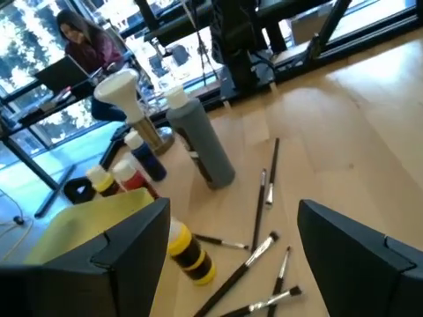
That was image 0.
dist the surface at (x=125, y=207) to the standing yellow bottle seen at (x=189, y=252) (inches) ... 6.9
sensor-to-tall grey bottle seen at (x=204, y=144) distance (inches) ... 15.5
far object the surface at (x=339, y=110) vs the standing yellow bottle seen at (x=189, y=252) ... surface at (x=339, y=110)
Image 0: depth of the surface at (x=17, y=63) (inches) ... 127.5
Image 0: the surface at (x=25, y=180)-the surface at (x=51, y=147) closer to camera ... surface at (x=25, y=180)
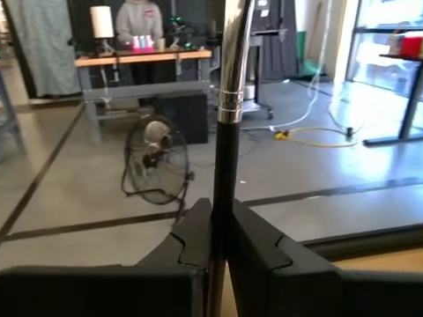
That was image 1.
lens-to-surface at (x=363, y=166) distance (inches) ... 92.1
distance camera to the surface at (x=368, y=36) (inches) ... 163.1
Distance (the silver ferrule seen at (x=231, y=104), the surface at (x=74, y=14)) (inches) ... 184.2
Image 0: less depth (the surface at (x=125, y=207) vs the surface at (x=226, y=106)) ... surface at (x=125, y=207)
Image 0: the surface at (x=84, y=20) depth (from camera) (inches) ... 96.1
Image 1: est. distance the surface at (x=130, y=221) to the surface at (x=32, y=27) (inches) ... 149.3
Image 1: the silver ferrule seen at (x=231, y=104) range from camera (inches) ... 3.3
